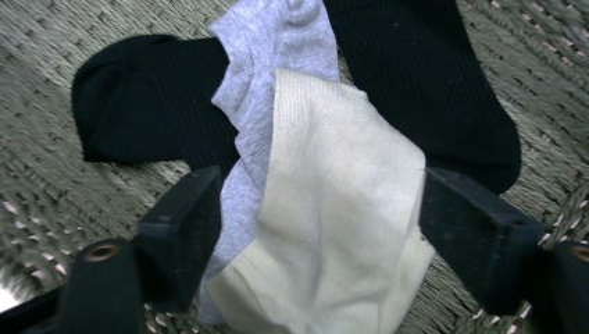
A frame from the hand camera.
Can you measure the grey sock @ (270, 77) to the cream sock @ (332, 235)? 8.8 cm
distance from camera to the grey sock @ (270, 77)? 16.0 cm
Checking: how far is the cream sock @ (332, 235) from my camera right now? 14.5 cm
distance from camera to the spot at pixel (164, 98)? 16.8 cm
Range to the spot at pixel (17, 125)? 18.1 cm
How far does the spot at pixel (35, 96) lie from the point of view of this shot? 18.2 cm
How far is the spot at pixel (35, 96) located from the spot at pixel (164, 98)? 8.6 cm
